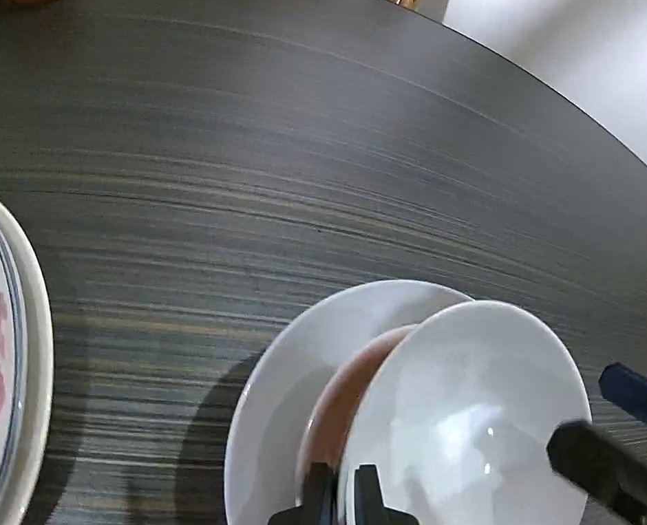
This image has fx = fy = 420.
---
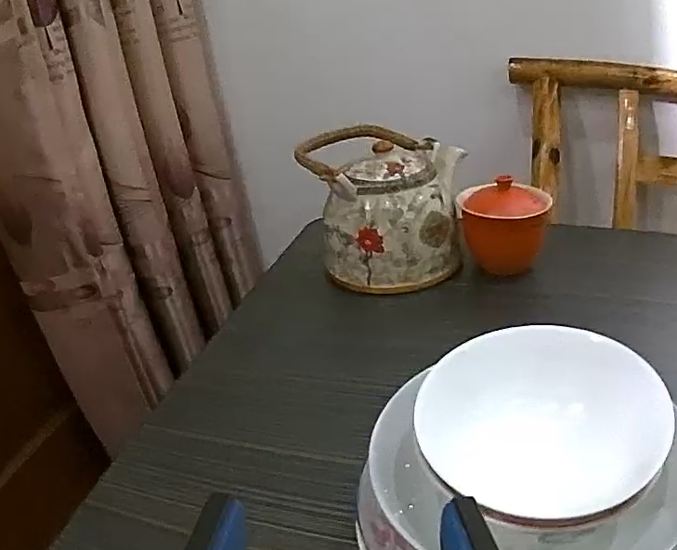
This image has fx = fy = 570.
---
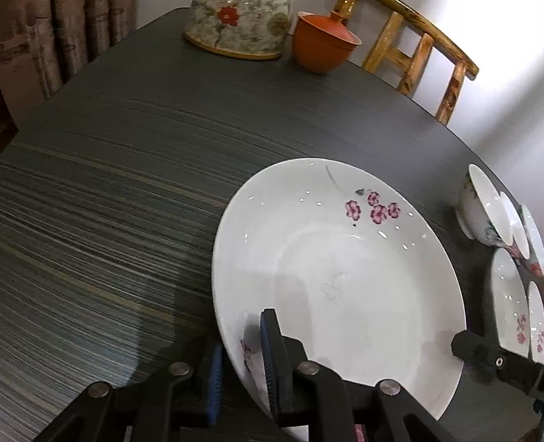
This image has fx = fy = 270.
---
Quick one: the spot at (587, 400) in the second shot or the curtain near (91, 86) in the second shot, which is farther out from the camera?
The curtain near (91, 86) in the second shot.

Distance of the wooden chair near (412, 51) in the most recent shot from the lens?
465 mm.

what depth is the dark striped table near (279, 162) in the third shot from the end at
235 mm.

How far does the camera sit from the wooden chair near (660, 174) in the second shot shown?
648 mm.

